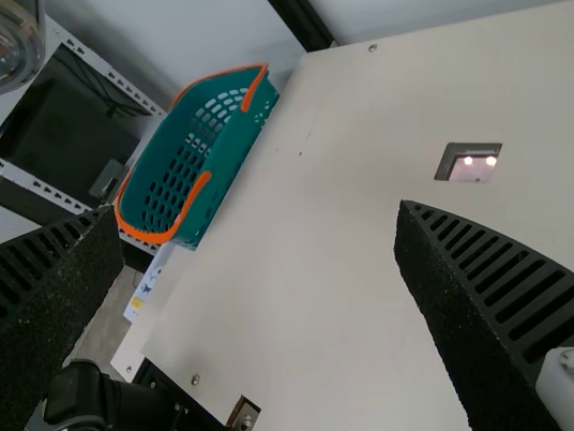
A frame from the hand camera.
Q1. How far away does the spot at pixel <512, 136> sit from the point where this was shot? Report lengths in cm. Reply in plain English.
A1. The camera is 44.2 centimeters from the spot at pixel <512, 136>.

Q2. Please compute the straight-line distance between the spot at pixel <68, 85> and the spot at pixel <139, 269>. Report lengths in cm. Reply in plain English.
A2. I'd say 66.2 centimeters.

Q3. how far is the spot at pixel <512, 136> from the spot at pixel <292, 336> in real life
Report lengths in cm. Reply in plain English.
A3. Somewhere around 32.6 centimeters.

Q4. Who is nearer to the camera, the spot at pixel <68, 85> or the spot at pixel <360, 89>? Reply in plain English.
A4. That's the spot at pixel <360, 89>.

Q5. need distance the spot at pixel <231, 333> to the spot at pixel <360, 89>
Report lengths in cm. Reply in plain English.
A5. Straight line: 40.1 centimeters.

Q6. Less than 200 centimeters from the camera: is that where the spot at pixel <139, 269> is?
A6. Yes.

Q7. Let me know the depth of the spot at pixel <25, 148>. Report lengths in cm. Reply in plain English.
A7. About 111.2 centimeters.

